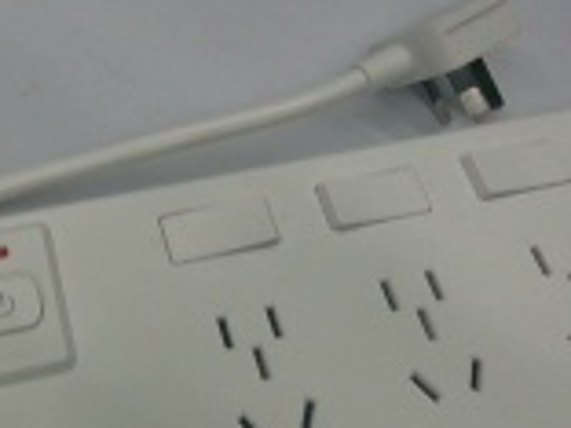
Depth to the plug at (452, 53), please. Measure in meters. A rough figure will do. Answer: 0.24 m.
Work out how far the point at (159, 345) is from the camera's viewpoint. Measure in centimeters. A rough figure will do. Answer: 19 cm.
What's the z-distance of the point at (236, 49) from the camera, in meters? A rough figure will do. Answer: 0.27 m.
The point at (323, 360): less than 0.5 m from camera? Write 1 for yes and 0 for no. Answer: 1
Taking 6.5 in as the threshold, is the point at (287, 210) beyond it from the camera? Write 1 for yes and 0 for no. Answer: 1
